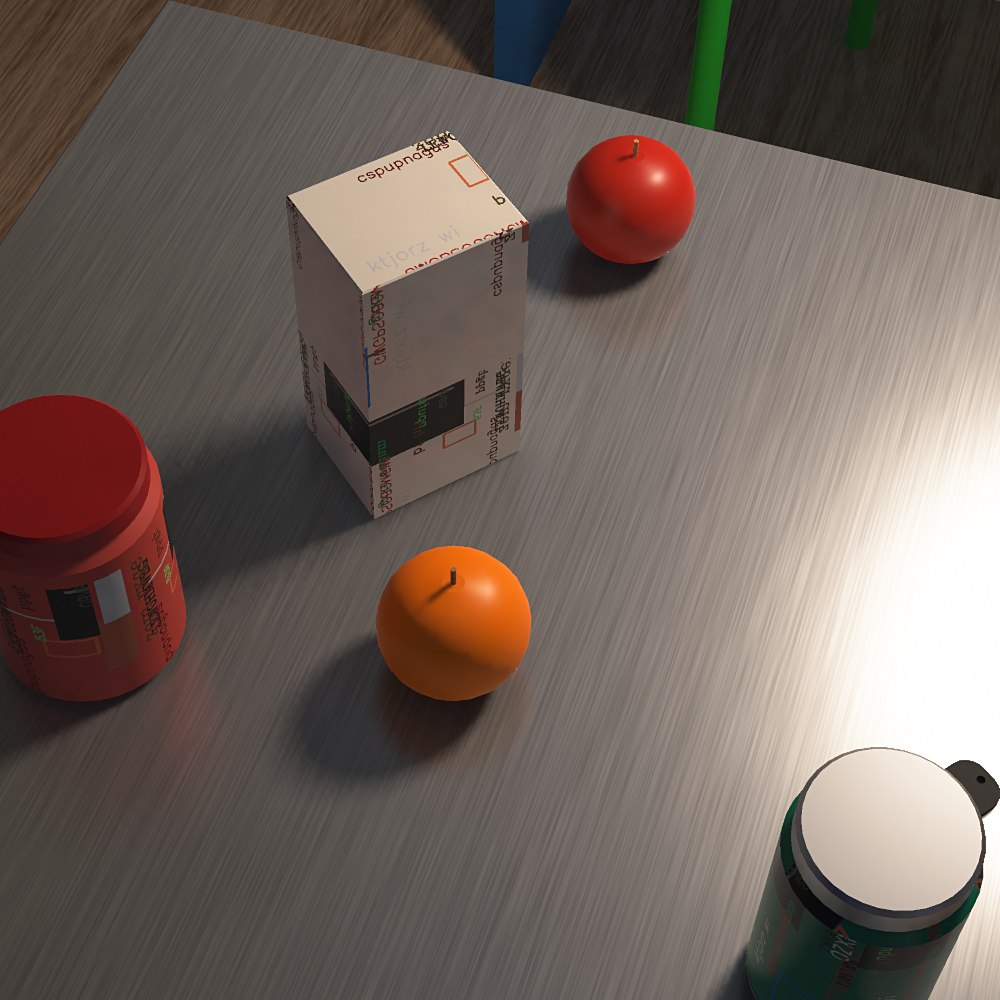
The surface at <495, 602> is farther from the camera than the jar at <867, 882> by 15.9 centimeters.
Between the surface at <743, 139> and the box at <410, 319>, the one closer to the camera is the box at <410, 319>.
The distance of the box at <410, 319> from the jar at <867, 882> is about 31.6 centimeters.
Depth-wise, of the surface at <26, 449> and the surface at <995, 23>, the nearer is the surface at <26, 449>.
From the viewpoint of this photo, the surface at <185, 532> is 93.7 centimeters away.
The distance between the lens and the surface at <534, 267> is 104.7 centimeters.
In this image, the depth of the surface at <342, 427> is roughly 92.5 centimeters.
